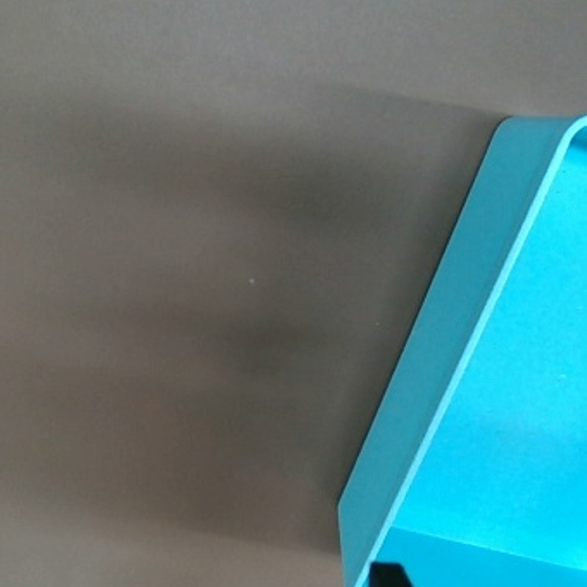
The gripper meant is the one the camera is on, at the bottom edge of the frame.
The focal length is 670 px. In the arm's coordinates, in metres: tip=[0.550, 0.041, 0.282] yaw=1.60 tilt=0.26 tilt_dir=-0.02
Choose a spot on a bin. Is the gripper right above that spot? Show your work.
Bin: at (494, 265)
Where the gripper would land: (205, 263)
Error right in the image ≈ 0.150 m
Error up in the image ≈ 0.023 m
Image right, in the arm's axes = (cos(yaw), sin(yaw)) = (cos(1.60), sin(1.60)) = (-0.029, 1.000)
Image up, in the arm's axes = (-sin(yaw), cos(yaw)) = (-1.000, -0.029)
Move = error right × image right + error up × image up = 0.150 × (-0.029, 1.000) + 0.023 × (-1.000, -0.029) = (-0.027, 0.149) m
Target = tip + move = (0.550, 0.041) + (-0.027, 0.149) = (0.523, 0.190) m
Length of the move = √((-0.027)² + 0.149²) = 0.151 m
Lined up (within 0.02 m)? 0.151 ≥ 0.02, so no
